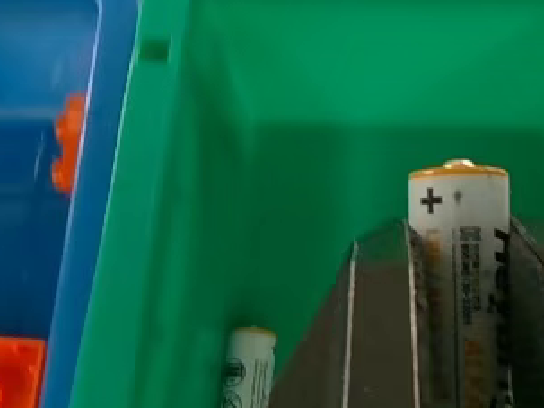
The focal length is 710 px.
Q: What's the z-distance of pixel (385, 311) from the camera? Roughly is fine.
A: The depth is 7 cm.
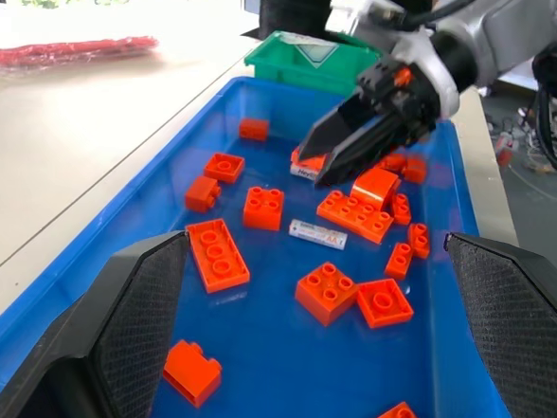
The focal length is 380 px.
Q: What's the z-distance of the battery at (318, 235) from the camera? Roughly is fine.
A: The depth is 28 cm.
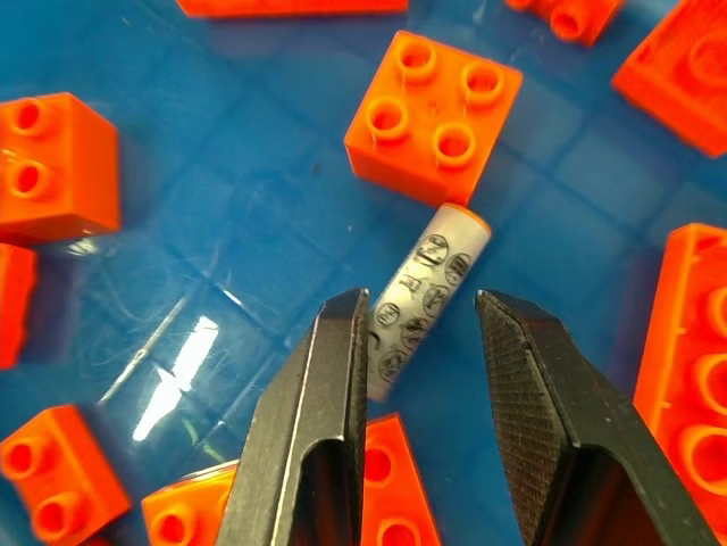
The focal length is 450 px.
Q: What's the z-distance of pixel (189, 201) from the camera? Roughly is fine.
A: The depth is 13 cm.
